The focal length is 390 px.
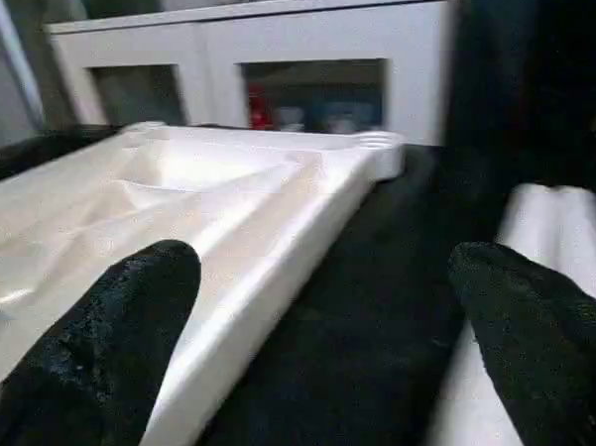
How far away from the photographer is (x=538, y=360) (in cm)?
7.0

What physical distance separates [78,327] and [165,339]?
0.066 ft

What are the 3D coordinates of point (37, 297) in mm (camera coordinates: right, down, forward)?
(-193, 56, 287)

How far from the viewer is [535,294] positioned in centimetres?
7.1

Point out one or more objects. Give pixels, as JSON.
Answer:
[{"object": "leg", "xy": [549, 220]}]

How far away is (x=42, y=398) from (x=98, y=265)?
295mm

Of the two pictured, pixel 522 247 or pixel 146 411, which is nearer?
pixel 146 411

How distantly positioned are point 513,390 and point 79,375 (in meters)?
0.078

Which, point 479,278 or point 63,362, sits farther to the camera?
point 479,278

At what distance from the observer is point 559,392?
0.212 ft

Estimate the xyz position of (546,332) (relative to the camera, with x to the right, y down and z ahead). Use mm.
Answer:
(43, 19, 68)

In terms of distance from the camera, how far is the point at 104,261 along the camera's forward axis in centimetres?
32.3

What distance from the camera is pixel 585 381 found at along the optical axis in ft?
0.198

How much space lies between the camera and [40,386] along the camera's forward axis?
0.173 ft

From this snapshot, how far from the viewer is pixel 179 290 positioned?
0.087 m

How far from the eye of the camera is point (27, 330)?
24.9 centimetres

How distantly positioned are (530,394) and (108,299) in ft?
0.258

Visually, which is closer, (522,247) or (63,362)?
(63,362)
